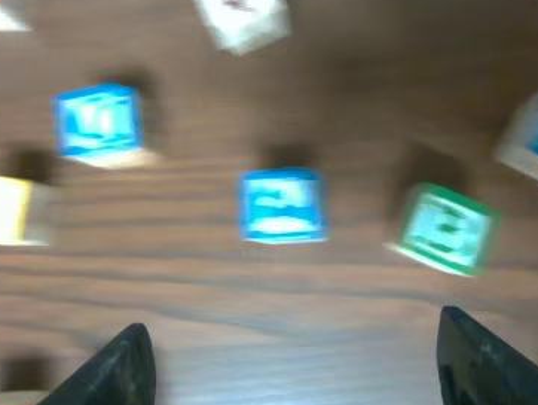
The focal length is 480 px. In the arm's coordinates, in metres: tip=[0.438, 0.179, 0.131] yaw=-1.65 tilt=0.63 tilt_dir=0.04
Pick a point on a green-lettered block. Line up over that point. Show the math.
Green-lettered block: pixel (451, 222)
Spot straight below the gripper: (308, 312)
Offset right in the picture ≈ 0.060 m
Offset up in the picture ≈ 0.039 m
Picture right, in the arm's axes = (cos(yaw), sin(yaw)) = (cos(-1.65), sin(-1.65)) = (-0.079, -0.997)
Picture up, in the arm's axes = (-sin(yaw), cos(yaw)) = (0.997, -0.079)
Move = offset right · picture right + offset up · picture up = 0.060 · (-0.079, -0.997) + 0.039 · (0.997, -0.079) = (0.034, -0.063) m
Target = tip + move = (0.438, 0.179) + (0.034, -0.063) = (0.472, 0.116) m
Distance to move = √(0.034² + (-0.063)²) = 0.072 m
Lined up already (within 0.02 m)? 0.072 ≥ 0.02, so no
